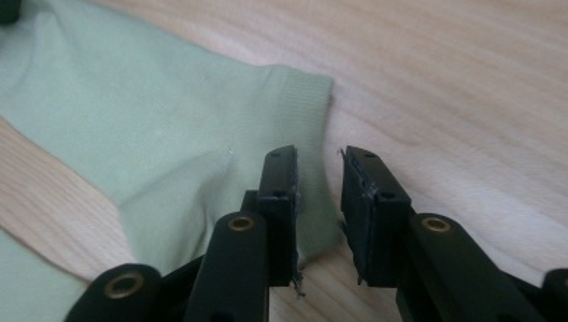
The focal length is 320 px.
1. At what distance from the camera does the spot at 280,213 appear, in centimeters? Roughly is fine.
8 cm.
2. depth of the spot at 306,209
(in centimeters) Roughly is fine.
10 cm.
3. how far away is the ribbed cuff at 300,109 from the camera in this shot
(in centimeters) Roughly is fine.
11 cm.
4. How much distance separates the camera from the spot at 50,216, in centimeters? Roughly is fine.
13 cm.
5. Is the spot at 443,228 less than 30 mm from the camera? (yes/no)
No.
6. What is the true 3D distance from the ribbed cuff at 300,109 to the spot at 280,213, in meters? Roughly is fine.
0.05 m.
